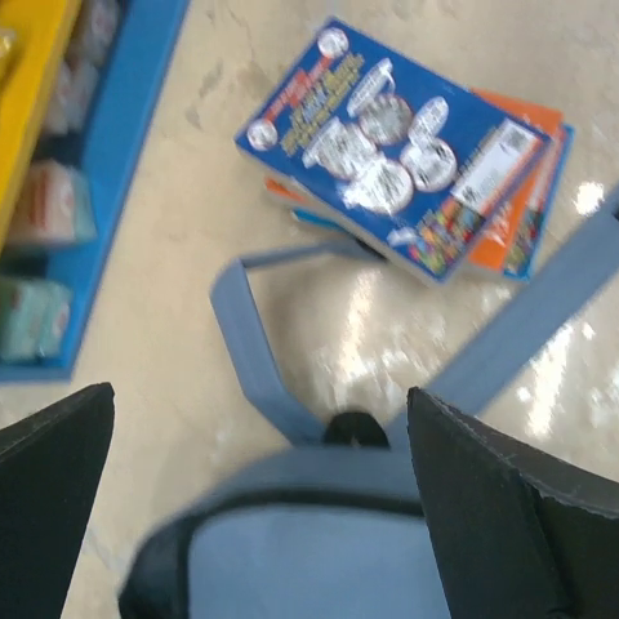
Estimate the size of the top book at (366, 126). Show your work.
Real size ≈ 19.3 cm
Edge pixels: (289, 73), (493, 215)
Size in pixels = √((493 − 289)² + (215 − 73)²) = 249 px
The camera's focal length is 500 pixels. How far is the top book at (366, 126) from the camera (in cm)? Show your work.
Distance = focal length × real size / size in pixels = 500 × 19.3 / 249 = 38.8 cm
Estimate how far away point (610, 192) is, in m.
0.395
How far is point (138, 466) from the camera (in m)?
0.472
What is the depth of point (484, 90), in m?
0.429
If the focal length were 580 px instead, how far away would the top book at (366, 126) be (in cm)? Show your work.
Distance = focal length × real size / size in pixels = 580 × 19.3 / 249 = 45.0 cm
